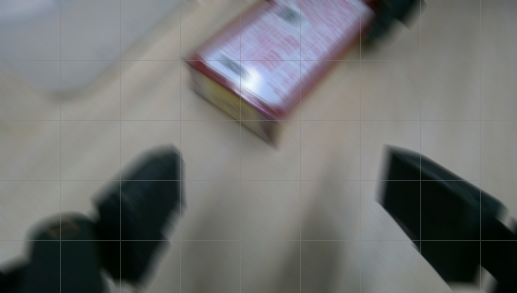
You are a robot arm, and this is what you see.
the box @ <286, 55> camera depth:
14 cm
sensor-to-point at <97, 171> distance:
13 cm
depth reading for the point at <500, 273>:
6 cm
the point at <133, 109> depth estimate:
15 cm
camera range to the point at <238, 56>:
14 cm
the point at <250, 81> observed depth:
13 cm
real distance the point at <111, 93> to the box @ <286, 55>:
10 cm
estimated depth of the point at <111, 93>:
15 cm
